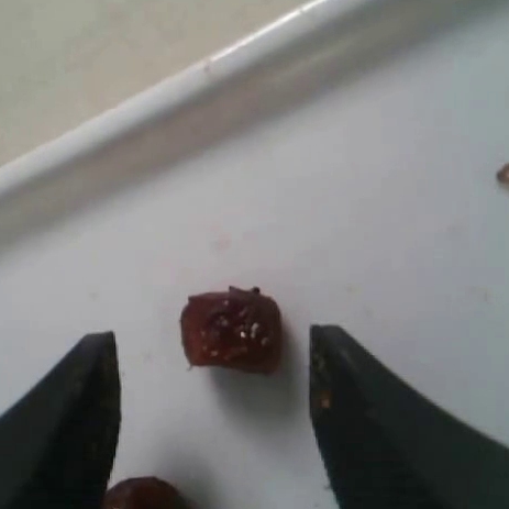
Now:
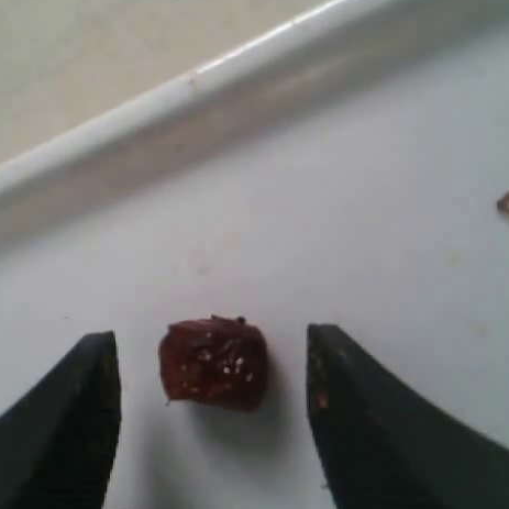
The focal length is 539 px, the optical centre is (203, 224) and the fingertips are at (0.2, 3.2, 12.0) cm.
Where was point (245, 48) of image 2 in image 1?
[256, 36]
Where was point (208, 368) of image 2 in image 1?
[226, 333]
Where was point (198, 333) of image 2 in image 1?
[216, 301]
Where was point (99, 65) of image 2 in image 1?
[120, 57]
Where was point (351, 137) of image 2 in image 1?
[356, 118]
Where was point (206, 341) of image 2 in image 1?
[223, 308]
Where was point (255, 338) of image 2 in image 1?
[269, 306]
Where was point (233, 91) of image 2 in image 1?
[245, 77]
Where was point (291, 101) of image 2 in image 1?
[300, 85]
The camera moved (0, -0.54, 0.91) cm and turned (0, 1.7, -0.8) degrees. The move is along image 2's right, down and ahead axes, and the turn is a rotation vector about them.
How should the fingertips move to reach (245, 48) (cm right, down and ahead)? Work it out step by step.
Same point in image 1: (256, 36)
Lens distortion: small, but the point shifts too little to triangulate reliably
Estimated depth ≈ 12.2 cm
Right of the camera = (x - centre x) · depth / focal length = (245 - 203) · 12.2 / 539 = 1.0 cm
Down from the camera = (y - centre y) · depth / focal length = (48 - 224) · 12.2 / 539 = -4.0 cm
From the fingertips = (right, down, depth) - fingertips = (1.0, -4.0, 12.2) - (0.2, 3.2, 12.0) = (0.8, -7.2, 0.2) cm
Would closing now pinch that exact spot? no
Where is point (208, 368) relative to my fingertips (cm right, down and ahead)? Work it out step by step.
Same point in image 1: (226, 333)
Lens distortion: small
Without the rotation = (226, 333) rotated by (0, -1.7, 0.8) degrees = (208, 333)
Shift in y = 333 - 368 = -35 px
Pixels from centre = 333 - 224 = 109 px
Depth = (focal length · move down - pixels from centre · move ahead) / shift = (539 · (-0.54) - 109 · 0.91) / (-35) = (-291.06 - 99.19) / (-35) = -390.25 / (-35) = 11.2 cm
Right of the camera = (x - centre x) · depth / focal length = (208 - 203) · 11.2 / 539 = 0.1 cm
Down from the camera = (y - centre y) · depth / focal length = (368 - 224) · 11.2 / 539 = 3.0 cm
From the fingertips = (right, down, depth) - fingertips = (0.1, 3.0, 11.2) - (0.2, 3.2, 12.0) = (-0.1, -0.2, -0.8) cm
Would closing now pinch that exact spot? yes
